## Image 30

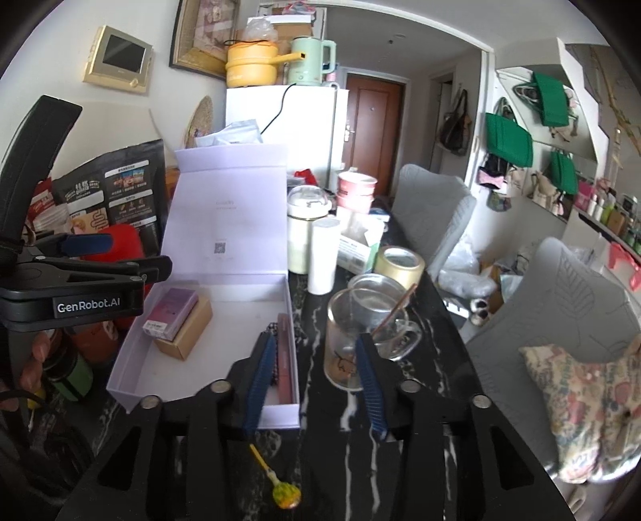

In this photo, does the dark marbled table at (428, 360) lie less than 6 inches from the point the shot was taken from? no
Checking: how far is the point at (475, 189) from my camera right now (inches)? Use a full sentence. As far as I can tell, the point at (475, 189) is 60.9 inches from the camera.
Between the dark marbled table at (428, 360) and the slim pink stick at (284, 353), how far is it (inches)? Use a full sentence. As the crow flies, the slim pink stick at (284, 353) to the dark marbled table at (428, 360) is 8.4 inches.
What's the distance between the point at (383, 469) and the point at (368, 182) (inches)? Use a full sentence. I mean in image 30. Going straight from the point at (383, 469) to the point at (368, 182) covers 19.7 inches.
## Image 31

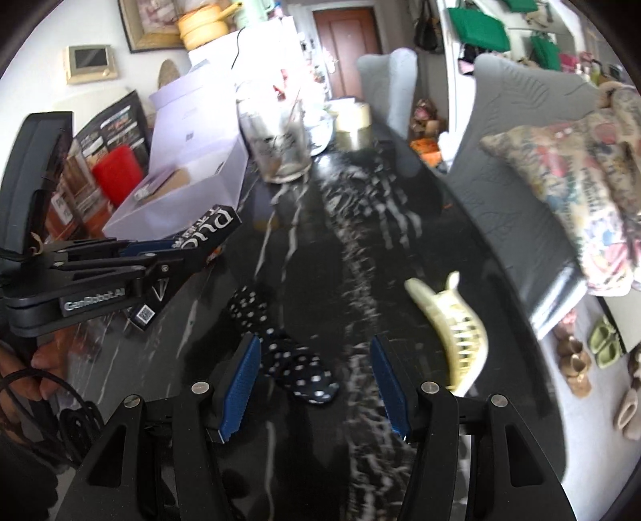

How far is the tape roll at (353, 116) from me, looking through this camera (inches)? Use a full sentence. The z-distance from the camera to the tape roll at (353, 116) is 17.3 inches.
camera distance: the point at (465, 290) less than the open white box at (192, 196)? yes
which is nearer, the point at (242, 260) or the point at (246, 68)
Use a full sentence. Of the point at (242, 260) and the point at (246, 68), the one in front from the camera's view is the point at (242, 260).
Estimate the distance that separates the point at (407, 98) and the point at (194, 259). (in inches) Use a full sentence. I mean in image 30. The actual distance between the point at (407, 98) and the point at (194, 259) is close to 150.7 inches.
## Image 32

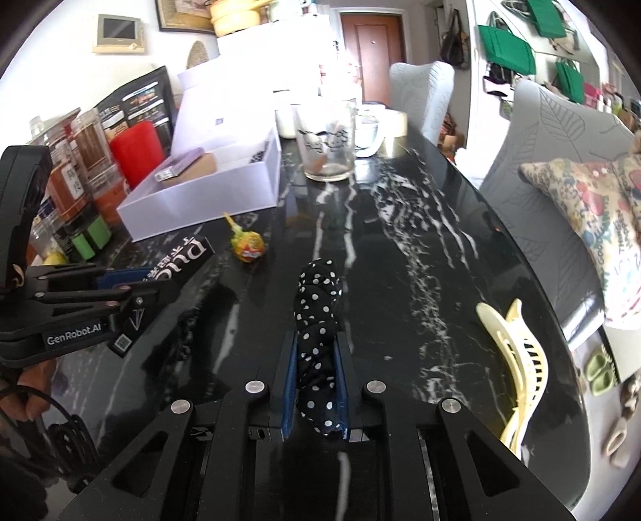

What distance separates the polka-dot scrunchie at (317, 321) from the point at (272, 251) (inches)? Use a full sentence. The Euclidean distance from the polka-dot scrunchie at (317, 321) to the point at (272, 251) measures 4.8 inches.
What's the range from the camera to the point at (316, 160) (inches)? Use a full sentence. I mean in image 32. The distance between the lens and the point at (316, 160) is 11.4 inches.
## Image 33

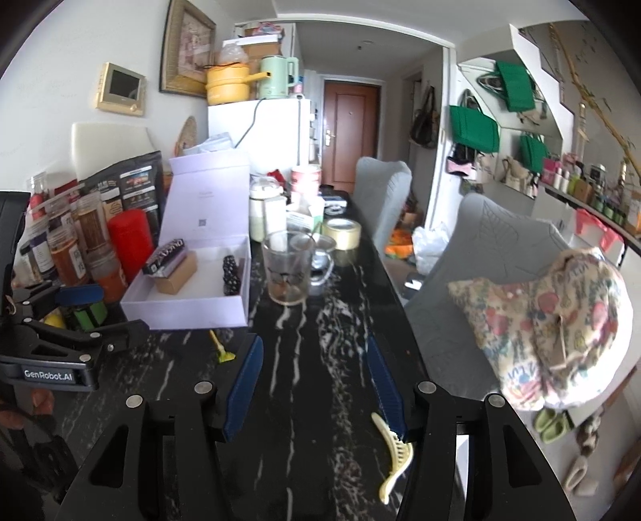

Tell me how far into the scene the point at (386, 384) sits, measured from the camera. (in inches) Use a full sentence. The point at (386, 384) has a depth from the camera of 3.3 inches.
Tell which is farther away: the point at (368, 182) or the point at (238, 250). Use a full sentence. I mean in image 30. Between the point at (368, 182) and the point at (238, 250), the greater distance from the camera belongs to the point at (368, 182).
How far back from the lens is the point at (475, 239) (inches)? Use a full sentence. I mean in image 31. From where the picture was taken, the point at (475, 239) is about 7.5 inches away.
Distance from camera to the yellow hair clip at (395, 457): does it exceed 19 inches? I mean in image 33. no
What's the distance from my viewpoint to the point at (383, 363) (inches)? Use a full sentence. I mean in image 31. The distance between the lens and the point at (383, 363) is 3.7 inches.
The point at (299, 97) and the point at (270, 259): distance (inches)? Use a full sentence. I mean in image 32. Between the point at (299, 97) and the point at (270, 259), the distance is 14.1 inches.
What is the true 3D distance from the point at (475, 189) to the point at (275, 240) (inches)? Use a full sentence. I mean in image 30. Between the point at (475, 189) and the point at (275, 240), the distance is 72.4 inches.
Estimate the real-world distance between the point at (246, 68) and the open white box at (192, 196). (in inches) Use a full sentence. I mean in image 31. The direct distance between the point at (246, 68) and the open white box at (192, 196) works out to 18.7 inches.
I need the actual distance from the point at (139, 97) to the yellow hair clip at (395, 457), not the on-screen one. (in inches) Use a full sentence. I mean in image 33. A string stretched from the point at (139, 97) to the yellow hair clip at (395, 457) would measure 42.3 inches.
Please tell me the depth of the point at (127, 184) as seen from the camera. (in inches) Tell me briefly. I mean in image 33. The scene depth at the point at (127, 184) is 17.5 inches.
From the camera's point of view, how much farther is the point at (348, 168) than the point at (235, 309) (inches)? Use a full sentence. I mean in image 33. Along the depth axis, the point at (348, 168) lies beyond the point at (235, 309) by 133.9 inches.
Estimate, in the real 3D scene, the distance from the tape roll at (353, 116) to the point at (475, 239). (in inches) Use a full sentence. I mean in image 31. The segment joining the tape roll at (353, 116) and the point at (475, 239) has a length of 15.6 inches.
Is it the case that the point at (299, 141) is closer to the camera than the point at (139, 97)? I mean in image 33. no
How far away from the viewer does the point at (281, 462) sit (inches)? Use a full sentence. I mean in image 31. The point at (281, 462) lies at roughly 4.3 inches from the camera.
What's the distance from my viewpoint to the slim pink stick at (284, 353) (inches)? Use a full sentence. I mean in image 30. The depth of the slim pink stick at (284, 353) is 11.5 inches.
